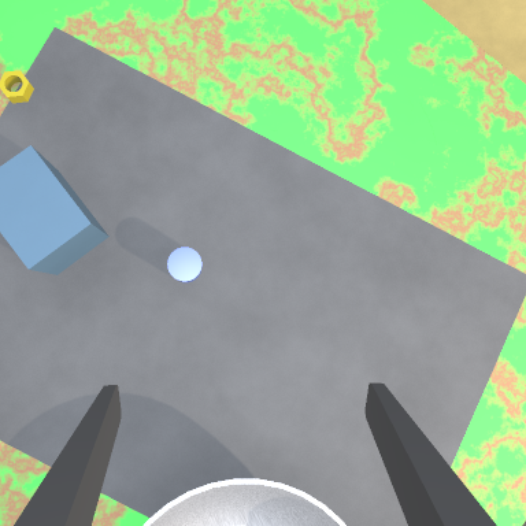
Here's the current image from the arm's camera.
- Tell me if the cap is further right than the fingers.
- No.
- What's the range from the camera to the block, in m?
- 0.267 m.
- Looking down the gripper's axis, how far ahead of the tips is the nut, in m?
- 0.242 m.
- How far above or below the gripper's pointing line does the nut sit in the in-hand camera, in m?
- 0.087 m up.
